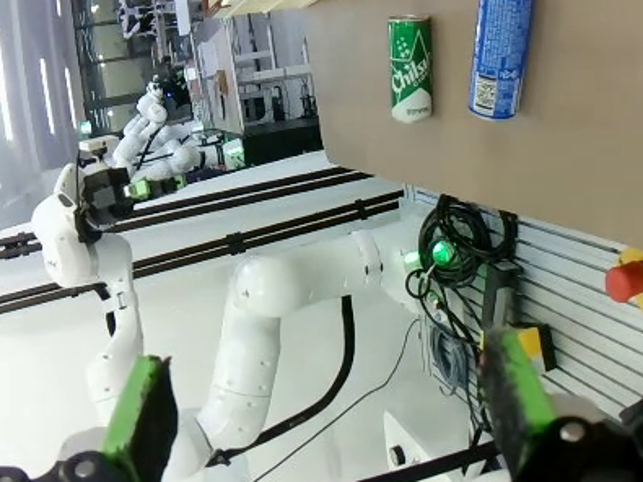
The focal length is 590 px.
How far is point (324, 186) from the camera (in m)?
1.787
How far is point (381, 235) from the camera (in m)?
1.087
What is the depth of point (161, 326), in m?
1.719
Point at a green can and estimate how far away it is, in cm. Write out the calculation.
Position in the image: (409, 31)
Edge pixels: (408, 15), (413, 120)
Apparent size = sqrt((413 - 408)^2 + (120 - 15)^2) = 105 px
Actual size: about 13.5 cm
Depth = focal length * actual size / apparent size = 590 * 13.5 / 105 = 75.9 cm
